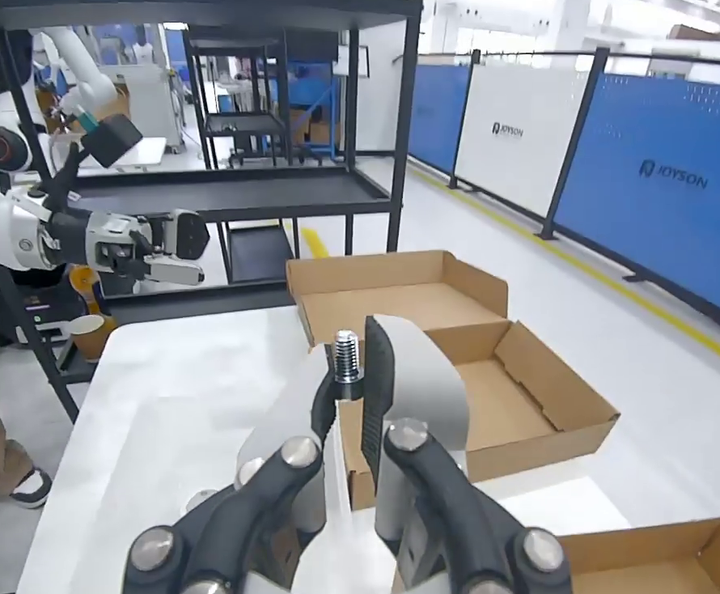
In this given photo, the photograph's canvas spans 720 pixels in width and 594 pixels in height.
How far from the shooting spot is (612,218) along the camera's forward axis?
2.154 meters

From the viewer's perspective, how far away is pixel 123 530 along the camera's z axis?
34.6 cm

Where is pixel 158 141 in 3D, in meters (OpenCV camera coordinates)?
(-1.004, -0.758, 1.945)

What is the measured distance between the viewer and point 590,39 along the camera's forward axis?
352.9 centimetres

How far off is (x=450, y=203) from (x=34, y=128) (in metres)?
2.555

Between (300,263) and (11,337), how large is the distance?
127.6 cm

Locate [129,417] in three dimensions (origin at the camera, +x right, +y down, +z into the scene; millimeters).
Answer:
(-286, 149, 468)

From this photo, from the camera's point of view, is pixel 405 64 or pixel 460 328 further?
pixel 405 64

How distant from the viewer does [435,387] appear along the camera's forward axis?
9.8 centimetres

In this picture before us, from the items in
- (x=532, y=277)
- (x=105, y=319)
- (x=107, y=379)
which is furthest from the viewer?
(x=532, y=277)

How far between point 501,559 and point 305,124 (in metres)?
3.722

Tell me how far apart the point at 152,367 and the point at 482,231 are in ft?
7.523

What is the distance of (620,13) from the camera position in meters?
3.350

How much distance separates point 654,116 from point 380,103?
2.558 metres

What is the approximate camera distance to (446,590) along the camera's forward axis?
0.190ft

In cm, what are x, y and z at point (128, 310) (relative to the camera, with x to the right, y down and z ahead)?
(-59.6, 3.9, 98.6)

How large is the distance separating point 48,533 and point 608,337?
5.983 feet

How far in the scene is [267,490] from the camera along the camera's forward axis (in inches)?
2.94

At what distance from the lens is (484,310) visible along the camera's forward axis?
2.123 ft

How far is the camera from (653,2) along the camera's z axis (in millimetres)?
3116

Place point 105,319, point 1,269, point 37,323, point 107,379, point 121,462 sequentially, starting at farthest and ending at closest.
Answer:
point 37,323 > point 105,319 > point 1,269 > point 107,379 > point 121,462

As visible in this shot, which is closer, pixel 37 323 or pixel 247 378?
pixel 247 378

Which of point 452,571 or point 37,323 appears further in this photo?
point 37,323
